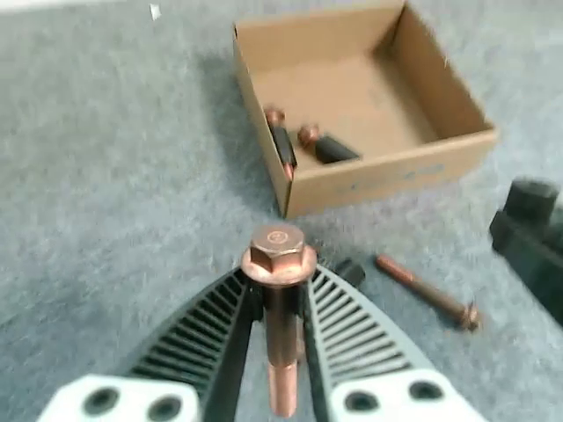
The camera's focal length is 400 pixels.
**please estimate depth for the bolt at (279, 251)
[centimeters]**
Maybe 11.1 cm.

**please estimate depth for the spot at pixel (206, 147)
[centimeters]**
Maybe 31.9 cm.

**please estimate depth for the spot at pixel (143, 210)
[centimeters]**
Maybe 28.5 cm.

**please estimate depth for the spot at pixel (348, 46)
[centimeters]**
Maybe 35.8 cm.

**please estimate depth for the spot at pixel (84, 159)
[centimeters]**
Maybe 30.1 cm.

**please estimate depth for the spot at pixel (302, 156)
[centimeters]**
Maybe 31.8 cm.

